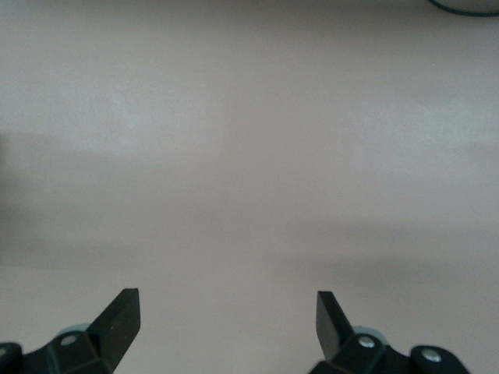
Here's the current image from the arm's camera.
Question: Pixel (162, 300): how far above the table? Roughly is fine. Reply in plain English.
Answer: Its height is 0cm.

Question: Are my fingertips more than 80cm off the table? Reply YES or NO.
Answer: NO

